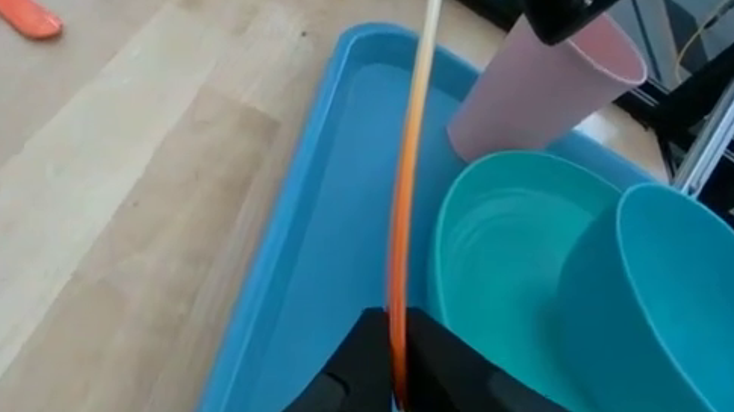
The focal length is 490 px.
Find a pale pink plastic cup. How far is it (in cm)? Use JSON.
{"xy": [545, 84], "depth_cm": 28.3}
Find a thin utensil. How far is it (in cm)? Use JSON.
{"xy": [401, 232], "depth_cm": 9.0}
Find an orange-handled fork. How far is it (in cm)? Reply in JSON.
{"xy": [24, 14], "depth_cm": 24.3}
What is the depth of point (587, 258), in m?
0.241
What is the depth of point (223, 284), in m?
0.219
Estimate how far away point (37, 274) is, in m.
0.186
